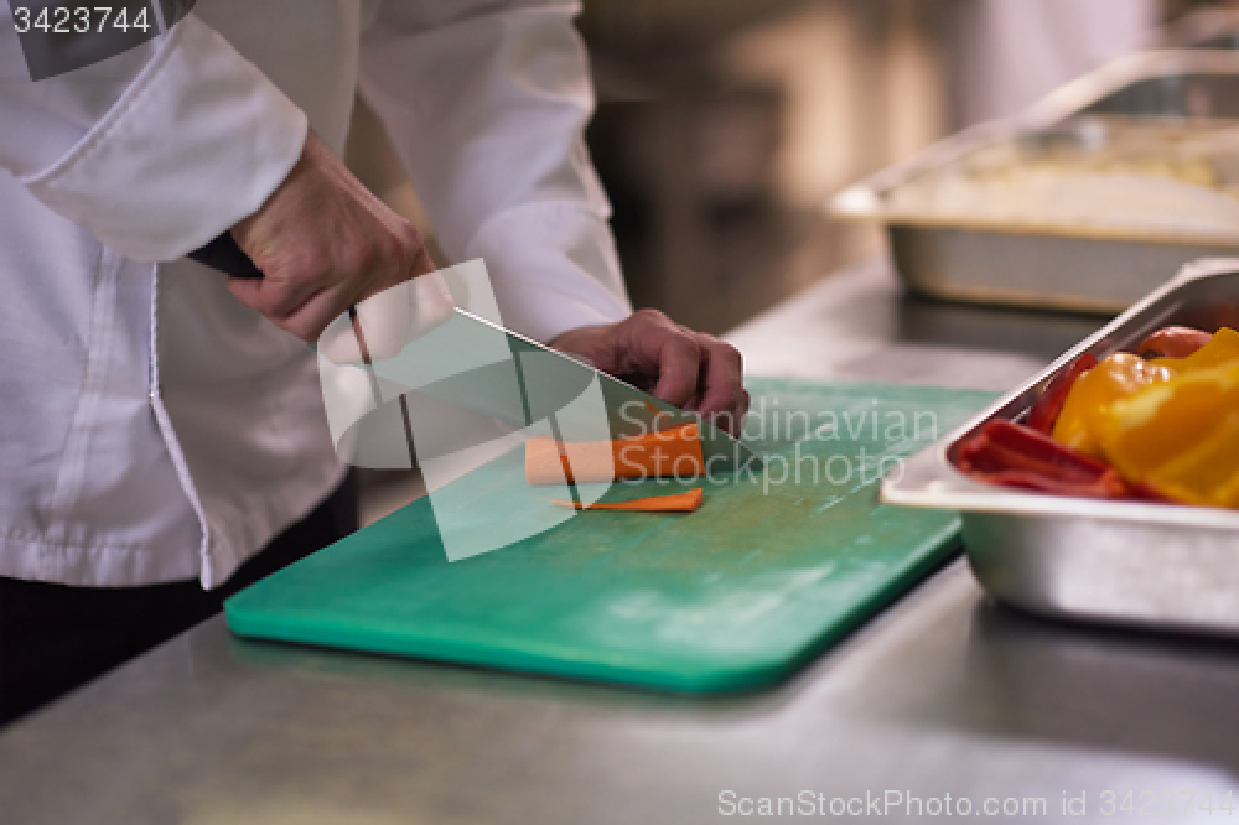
### From the camera's point of view, which is nearer: the chef's knife or the sliced pepper at pixel (1037,464)?
A: the chef's knife B: the sliced pepper
B

### What does the chef's knife measure lengthwise?
A: 14 inches B: 21 inches
A

### How much distance separates the camera from the yellow bell pepper at pixel (1101,397)?
A: 27 inches B: 38 inches
B

### Before I do anything, I need to know how wide the chef's knife is. A rough figure will do.
2 inches

### If you measured the carrot piece at pixel (615,457) with a tape, what would you get along its longest side?
A: 8 inches B: 4 inches
B

### Does the sliced pepper at pixel (1037,464) measure wider than 2 inches across?
A: No B: Yes
A

### Please compute the straight-line distance between the yellow bell pepper at pixel (1101,397) and the red bell pepper at pixel (1056,395).
A: 4 inches B: 2 inches
B

### From the camera, how far is the jacket cuff at pixel (179,152)?
A: 20 inches B: 10 inches C: 41 inches
C

